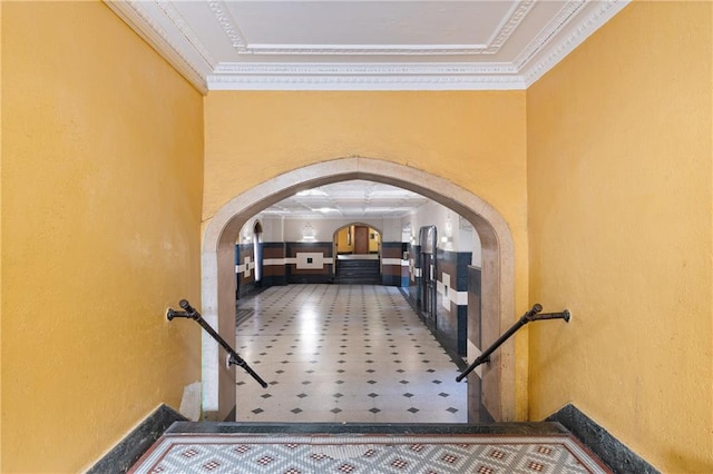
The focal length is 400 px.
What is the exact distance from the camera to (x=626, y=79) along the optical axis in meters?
2.13

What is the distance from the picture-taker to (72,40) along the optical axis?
1855 millimetres

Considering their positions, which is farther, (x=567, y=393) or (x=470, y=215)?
(x=470, y=215)

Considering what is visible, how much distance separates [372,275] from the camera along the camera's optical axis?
20109 millimetres

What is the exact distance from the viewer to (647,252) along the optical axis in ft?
6.49

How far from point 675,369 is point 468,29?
233cm

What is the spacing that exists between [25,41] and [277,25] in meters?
1.47

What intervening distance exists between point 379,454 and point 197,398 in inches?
66.4

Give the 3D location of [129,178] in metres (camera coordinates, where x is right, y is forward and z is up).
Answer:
(-1.32, 2.31, 0.34)

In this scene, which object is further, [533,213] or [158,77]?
[533,213]

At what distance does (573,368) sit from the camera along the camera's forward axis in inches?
105

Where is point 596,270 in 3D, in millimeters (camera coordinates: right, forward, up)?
(1448, 2400, -205)

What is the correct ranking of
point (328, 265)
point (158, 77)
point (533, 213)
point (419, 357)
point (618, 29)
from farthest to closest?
1. point (328, 265)
2. point (419, 357)
3. point (533, 213)
4. point (158, 77)
5. point (618, 29)

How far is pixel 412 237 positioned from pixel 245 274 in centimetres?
629

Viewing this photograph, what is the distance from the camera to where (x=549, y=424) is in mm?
2715

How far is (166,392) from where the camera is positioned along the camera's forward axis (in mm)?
2779

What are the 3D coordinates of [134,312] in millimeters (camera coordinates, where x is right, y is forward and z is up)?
(-1313, 2352, -444)

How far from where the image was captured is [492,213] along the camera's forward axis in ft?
11.1

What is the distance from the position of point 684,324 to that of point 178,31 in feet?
10.7

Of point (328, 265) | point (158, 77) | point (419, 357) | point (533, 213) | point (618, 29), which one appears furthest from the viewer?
point (328, 265)

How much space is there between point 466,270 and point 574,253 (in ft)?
14.8

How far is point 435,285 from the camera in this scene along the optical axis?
9.52 metres

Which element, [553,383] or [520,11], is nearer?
[520,11]
